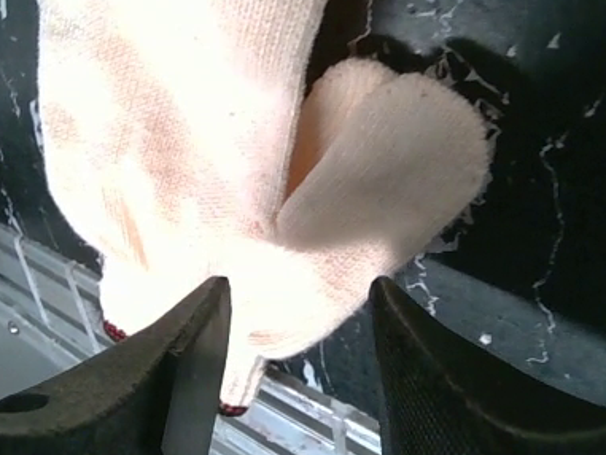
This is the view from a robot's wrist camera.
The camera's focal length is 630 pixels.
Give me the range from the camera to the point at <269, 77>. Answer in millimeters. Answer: 136 millimeters.
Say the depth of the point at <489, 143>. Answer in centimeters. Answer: 13.1 centimeters.
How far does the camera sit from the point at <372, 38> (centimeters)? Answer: 13.6 centimeters.
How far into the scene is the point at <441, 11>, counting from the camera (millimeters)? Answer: 123 millimeters.
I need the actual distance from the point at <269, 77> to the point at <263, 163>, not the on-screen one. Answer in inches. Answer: 0.9 inches.
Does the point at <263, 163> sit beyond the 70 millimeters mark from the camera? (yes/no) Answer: Yes.
